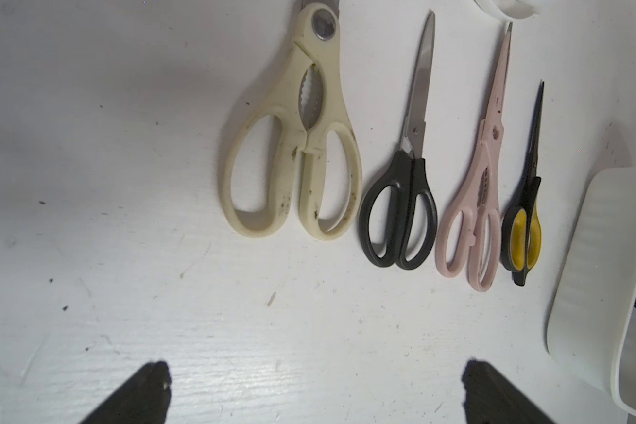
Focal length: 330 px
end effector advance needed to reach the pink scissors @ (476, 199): 7.1 inches.
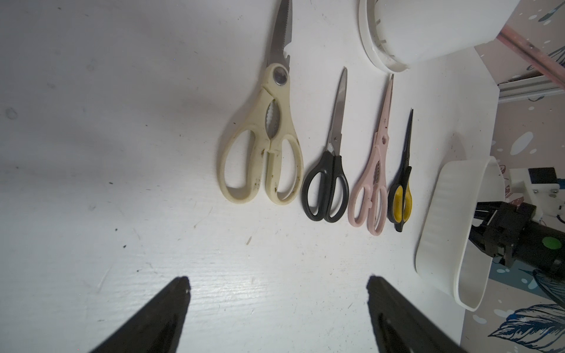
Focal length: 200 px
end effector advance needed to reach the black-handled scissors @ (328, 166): 5.5 inches.
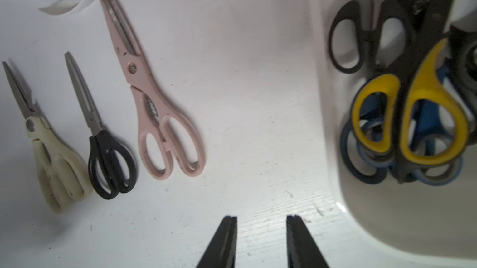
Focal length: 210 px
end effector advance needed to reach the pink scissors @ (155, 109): 5.4 inches.
